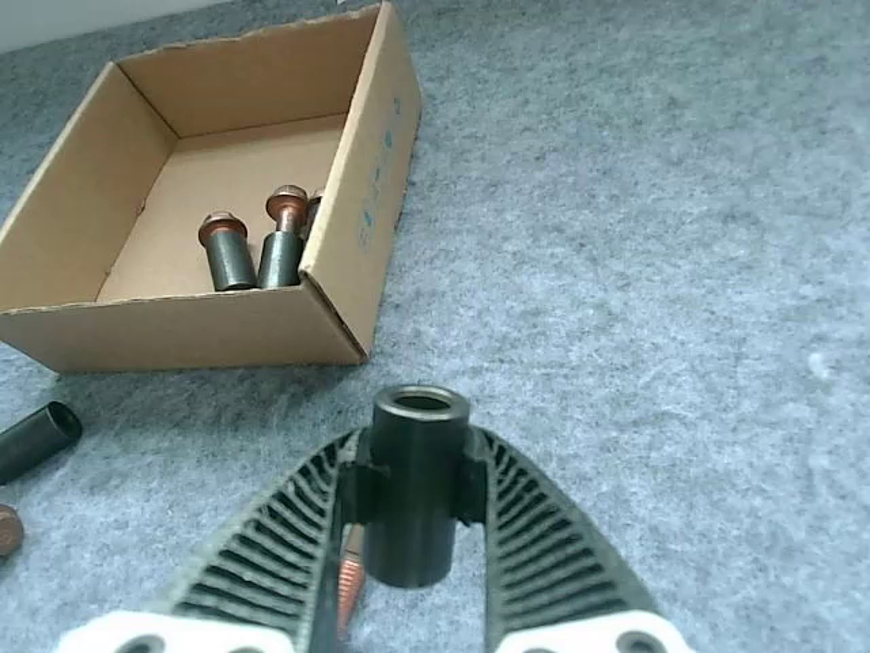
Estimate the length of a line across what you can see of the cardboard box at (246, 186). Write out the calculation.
Actual span ≈ 16.2 cm
Endpoints: (23, 194), (407, 181)
Apparent span = √((407 - 23)² + (194 - 181)²) = 384 px
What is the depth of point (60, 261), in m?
0.270
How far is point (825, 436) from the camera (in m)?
0.174
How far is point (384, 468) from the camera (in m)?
0.111
